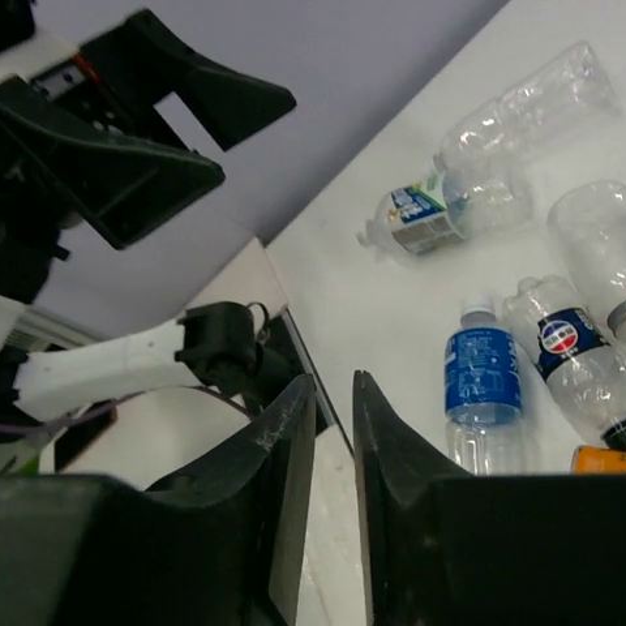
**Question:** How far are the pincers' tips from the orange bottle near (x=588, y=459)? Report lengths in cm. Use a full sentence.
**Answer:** The Euclidean distance from the gripper fingertips to the orange bottle near (x=588, y=459) is 25.3 centimeters.

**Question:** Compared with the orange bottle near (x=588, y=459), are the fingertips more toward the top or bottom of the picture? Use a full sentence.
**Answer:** The fingertips are nearer the top of the picture than the orange bottle near (x=588, y=459).

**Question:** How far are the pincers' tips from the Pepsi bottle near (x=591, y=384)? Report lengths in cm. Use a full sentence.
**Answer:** The Euclidean distance from the gripper fingertips to the Pepsi bottle near (x=591, y=384) is 28.4 centimeters.

